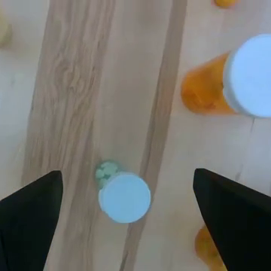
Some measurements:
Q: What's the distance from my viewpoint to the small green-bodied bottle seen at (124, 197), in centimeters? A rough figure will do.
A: 12 centimeters.
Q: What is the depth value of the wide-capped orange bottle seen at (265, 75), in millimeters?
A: 135 millimeters.
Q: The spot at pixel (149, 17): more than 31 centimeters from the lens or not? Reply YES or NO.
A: NO.
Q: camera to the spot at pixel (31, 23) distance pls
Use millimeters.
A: 162 millimeters.
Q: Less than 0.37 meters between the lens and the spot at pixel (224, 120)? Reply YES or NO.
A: YES.
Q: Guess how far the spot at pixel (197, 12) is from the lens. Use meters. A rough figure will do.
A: 0.20 meters.
